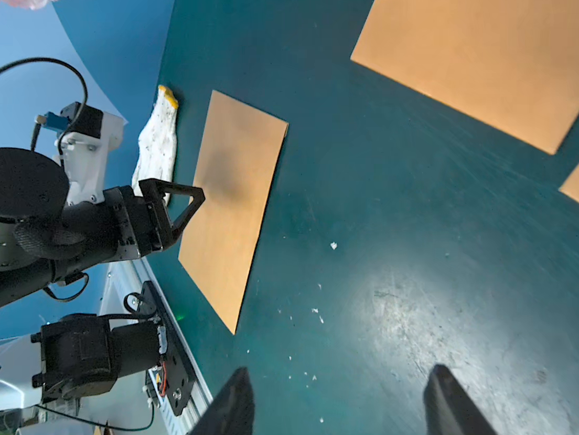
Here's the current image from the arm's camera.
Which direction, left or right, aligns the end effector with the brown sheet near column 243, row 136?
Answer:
Left.
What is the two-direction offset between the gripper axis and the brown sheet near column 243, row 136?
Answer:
Left by 111 millimetres; down by 48 millimetres.
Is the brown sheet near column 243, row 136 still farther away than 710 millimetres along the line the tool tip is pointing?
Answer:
No.
